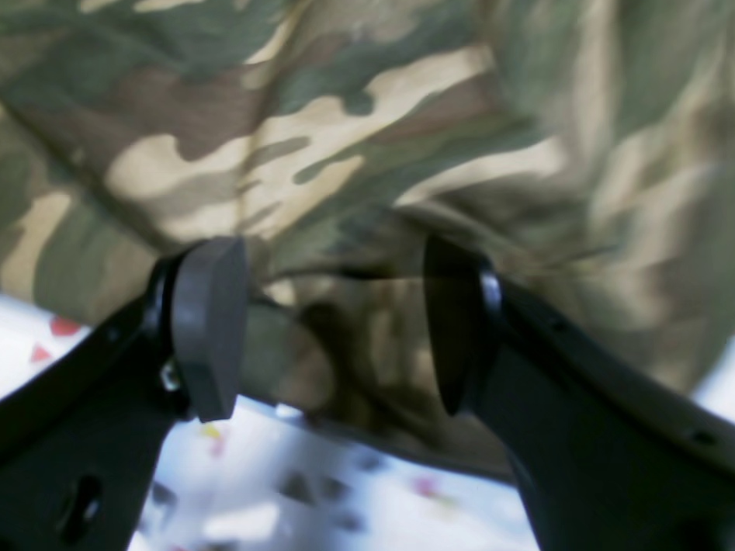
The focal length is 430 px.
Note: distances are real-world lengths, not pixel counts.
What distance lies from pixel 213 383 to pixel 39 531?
0.116ft

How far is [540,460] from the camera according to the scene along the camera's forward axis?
0.245 feet

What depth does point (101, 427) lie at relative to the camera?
0.062 metres

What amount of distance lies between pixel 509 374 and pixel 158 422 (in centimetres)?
6.7

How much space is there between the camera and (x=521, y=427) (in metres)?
0.079

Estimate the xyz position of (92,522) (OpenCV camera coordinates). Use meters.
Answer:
(-0.043, 0.039, 0.062)

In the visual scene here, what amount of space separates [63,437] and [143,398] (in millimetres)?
19

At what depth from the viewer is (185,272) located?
0.079 meters

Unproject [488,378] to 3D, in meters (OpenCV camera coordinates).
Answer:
(0.024, 0.020, 0.087)

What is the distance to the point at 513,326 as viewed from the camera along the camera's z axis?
0.268ft

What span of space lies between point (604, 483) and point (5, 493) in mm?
78

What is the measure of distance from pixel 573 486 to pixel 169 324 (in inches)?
2.88

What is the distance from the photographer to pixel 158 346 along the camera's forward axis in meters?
0.076

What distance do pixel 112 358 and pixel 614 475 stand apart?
7.6cm

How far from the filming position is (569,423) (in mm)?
68

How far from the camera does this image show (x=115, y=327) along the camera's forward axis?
0.243 feet

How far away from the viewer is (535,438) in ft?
0.248

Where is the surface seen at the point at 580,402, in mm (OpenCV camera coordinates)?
(31, 19, 66)
